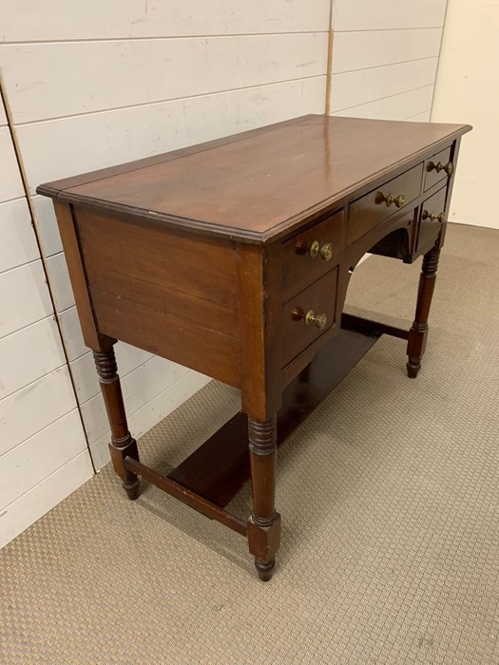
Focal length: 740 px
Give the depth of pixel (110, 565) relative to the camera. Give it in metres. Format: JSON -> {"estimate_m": 1.88}
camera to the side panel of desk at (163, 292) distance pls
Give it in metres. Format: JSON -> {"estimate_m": 1.56}
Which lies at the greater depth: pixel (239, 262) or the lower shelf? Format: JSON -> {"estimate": "lower shelf"}
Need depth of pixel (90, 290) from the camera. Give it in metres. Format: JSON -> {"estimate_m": 1.70}
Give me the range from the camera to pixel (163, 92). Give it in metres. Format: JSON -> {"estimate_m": 1.96}
